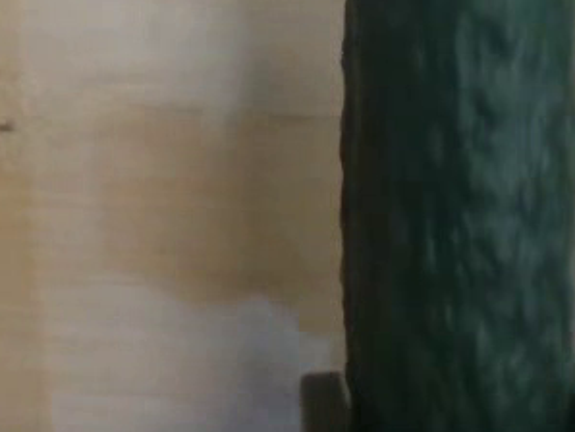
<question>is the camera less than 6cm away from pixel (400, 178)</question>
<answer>No</answer>
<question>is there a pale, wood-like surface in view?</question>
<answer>yes, a light tan surface that looks like wood fills the left side.</answer>
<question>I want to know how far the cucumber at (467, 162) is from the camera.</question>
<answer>Estimated at 15cm.</answer>
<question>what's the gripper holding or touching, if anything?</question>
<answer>can't tell from this view</answer>
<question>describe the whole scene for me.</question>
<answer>a bumpy dark green object that looks like a cucumber runs from top to bottom along the right side. to its left is a pale tan, wood-like surface with patches of lighter glare, and a small dark shape pokes up at the bottom edge.</answer>
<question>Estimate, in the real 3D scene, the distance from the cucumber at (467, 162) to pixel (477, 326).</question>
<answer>About 2cm.</answer>
